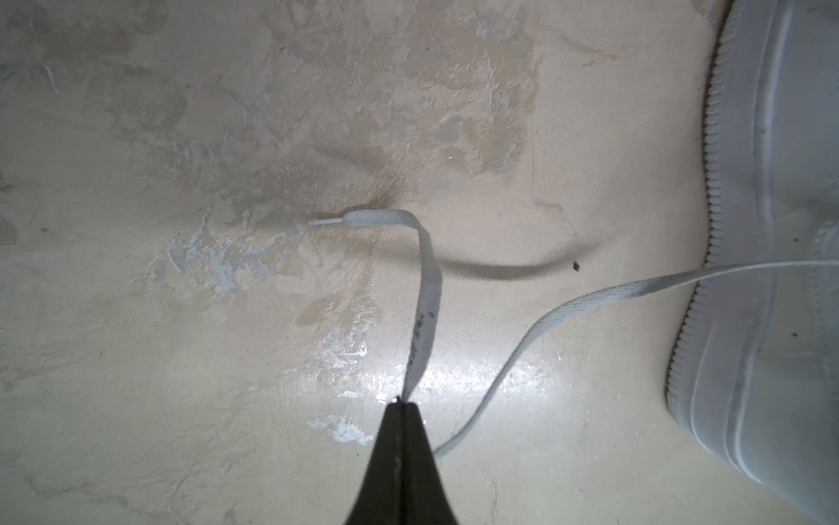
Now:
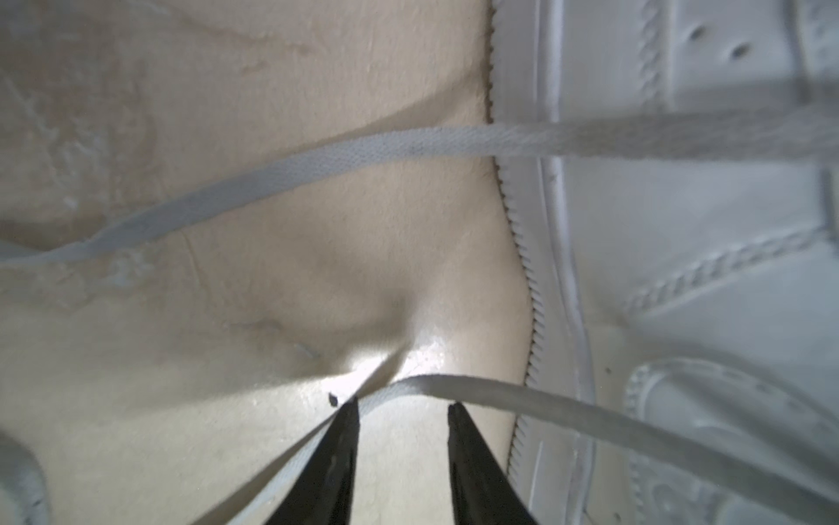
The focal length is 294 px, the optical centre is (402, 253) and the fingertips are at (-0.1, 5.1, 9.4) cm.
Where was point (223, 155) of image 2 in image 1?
[562, 106]
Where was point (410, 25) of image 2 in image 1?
[668, 49]
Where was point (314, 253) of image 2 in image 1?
[590, 168]
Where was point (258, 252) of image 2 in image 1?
[563, 162]
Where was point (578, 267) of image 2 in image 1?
[774, 188]
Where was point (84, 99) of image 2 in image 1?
[514, 71]
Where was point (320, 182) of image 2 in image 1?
[603, 128]
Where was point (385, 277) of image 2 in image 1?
[623, 191]
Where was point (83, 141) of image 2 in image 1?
[506, 90]
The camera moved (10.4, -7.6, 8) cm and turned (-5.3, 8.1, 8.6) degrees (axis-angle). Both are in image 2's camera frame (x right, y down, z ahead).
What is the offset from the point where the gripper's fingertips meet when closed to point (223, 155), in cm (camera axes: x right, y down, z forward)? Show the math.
Same point in image 1: (562, 106)
Lens distortion: small
Corrected for the turn = (562, 106) rotated by (5.3, -8.1, -8.6) degrees = (494, 61)
Shift in x = 494 − 223 = 271 px
Pixels from centre = 494 − 402 = 92 px
Depth = (focal length × move right − pixels from centre × move ahead) / shift = (294 × 10.4 − 92 × 8) / 271 = (3057.6 − 736) / 271 = 2321.6 / 271 = 8.6 cm
Right of the camera ≈ -5.2 cm
Down from the camera ≈ -2.7 cm
Offset = (right, down, depth) − fingertips = (-5.2, -2.7, 8.6) − (-0.1, 5.1, 9.4) = (-5.1, -7.8, -0.8) cm
Would the fingertips close on that exact spot? no
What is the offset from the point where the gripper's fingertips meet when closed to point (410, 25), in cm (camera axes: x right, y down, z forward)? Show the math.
Same point in image 1: (668, 49)
Lens distortion: small
Corrected for the turn = (668, 49) rotated by (5.3, -8.1, -8.6) degrees = (584, -4)
Shift in x = 584 − 410 = 174 px
Pixels from centre = 584 − 402 = 182 px
Depth = (focal length × move right − pixels from centre × move ahead) / shift = (294 × 10.4 − 182 × 8) / 174 = (3057.6 − 1456) / 174 = 1601.6 / 174 = 9.2 cm
Right of the camera ≈ 0.2 cm
Down from the camera ≈ -6.7 cm
Offset = (right, down, depth) − fingertips = (0.2, -6.7, 9.2) − (-0.1, 5.1, 9.4) = (0.3, -11.8, -0.2) cm
Would the fingertips close on that exact spot? no
